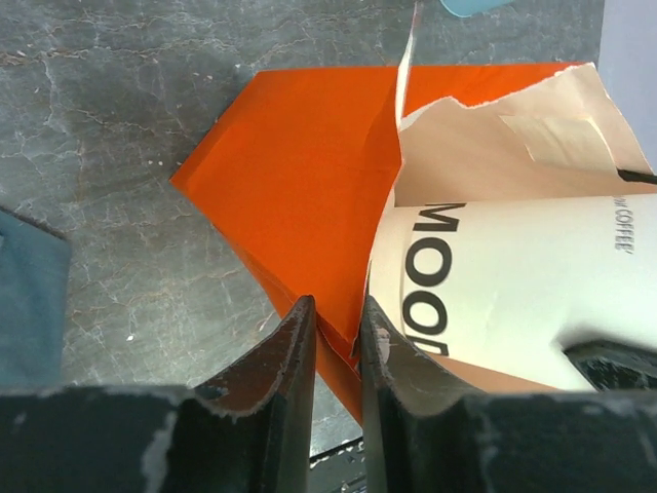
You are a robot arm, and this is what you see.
Question: The point at (390,376) from the point at (158,422), distance (metres)?
Answer: Roughly 0.056 m.

Question: The point at (127,283) from the point at (326,410), distance (metres)?
Answer: Roughly 0.243 m.

Question: The point at (499,59) from the point at (579,432), distance (metres)?
Answer: Roughly 0.619 m.

Question: Can you tell how far the point at (579,432) is from the camera (metres)?
Answer: Roughly 0.031 m.

Question: The point at (158,422) is how far from the camera (metres)?
Answer: Roughly 0.032 m.

Question: Check the photo: how much farther is the point at (499,59) than the point at (2,333) (metres)?
Answer: Roughly 0.284 m.

Question: What's the distance to the point at (326,410) from the camera position (metres)?
Answer: Roughly 0.461 m.

